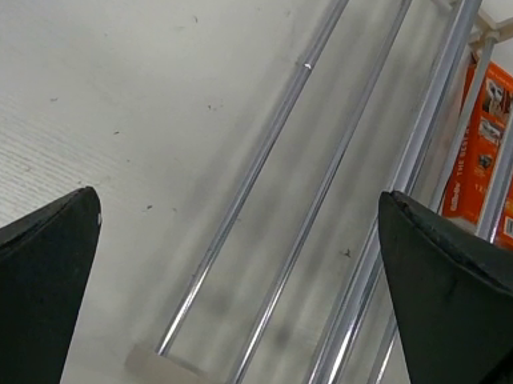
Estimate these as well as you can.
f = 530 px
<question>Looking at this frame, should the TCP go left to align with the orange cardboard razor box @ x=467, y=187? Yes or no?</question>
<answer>No</answer>
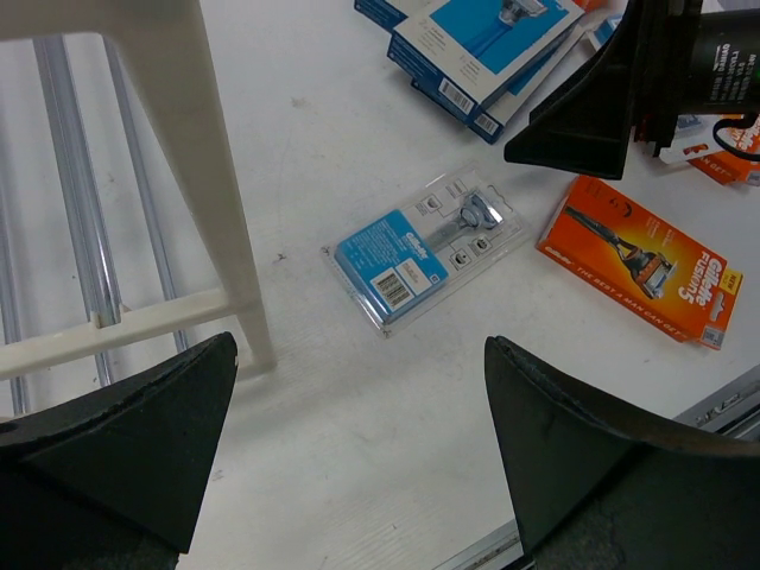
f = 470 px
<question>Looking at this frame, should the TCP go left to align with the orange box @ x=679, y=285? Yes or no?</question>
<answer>No</answer>
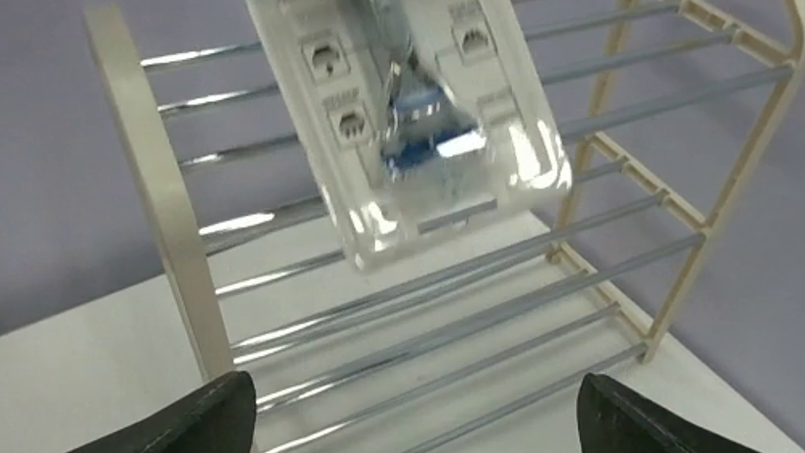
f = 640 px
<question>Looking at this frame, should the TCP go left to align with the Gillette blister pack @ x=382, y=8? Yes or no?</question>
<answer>Yes</answer>
